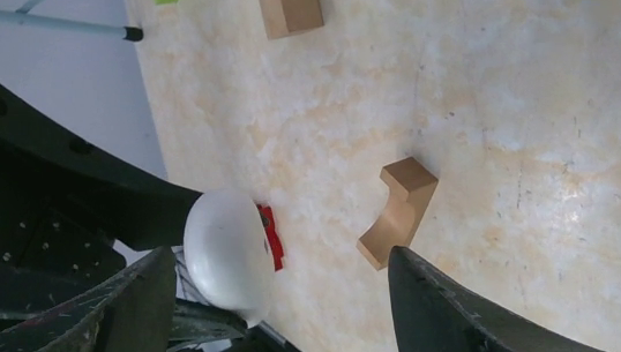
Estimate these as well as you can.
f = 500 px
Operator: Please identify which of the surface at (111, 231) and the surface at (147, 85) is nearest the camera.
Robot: The surface at (111, 231)
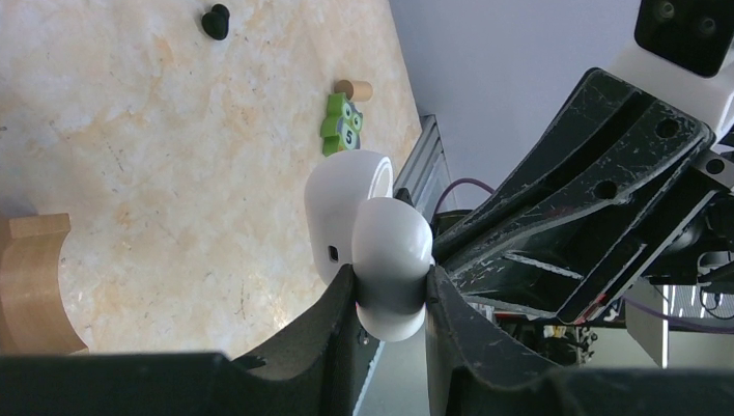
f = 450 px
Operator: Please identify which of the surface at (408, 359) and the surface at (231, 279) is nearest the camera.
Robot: The surface at (231, 279)
